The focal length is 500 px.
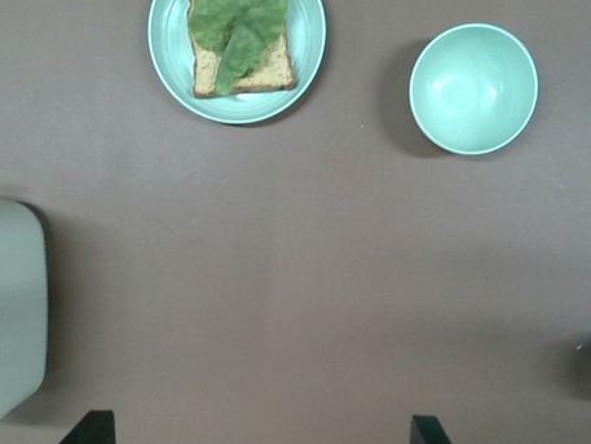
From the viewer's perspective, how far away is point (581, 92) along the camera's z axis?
58.7 centimetres

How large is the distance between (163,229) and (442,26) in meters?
0.405

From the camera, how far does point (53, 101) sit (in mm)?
605

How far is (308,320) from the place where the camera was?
2.016 ft

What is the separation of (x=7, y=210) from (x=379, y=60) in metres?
0.455

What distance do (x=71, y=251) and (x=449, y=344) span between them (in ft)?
1.580

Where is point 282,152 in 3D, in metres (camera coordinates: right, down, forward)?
(-0.015, -0.082, 0.602)

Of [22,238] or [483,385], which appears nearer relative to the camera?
[22,238]

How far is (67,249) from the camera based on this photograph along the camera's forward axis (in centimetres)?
61.7

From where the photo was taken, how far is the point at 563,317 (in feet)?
1.987

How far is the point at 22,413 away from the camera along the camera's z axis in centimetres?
63.4

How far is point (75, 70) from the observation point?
60.1 cm

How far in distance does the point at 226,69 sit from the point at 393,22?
200mm

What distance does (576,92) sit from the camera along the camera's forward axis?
1.927ft

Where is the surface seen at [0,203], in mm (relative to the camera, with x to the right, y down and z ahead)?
(-331, -20, 560)

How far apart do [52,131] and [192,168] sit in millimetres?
175

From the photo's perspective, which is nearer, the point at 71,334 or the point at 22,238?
the point at 22,238

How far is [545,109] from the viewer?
1.934ft

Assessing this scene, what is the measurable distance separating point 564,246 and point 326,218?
0.947 feet

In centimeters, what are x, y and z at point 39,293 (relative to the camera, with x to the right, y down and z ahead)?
(-30.1, 8.4, 58.1)
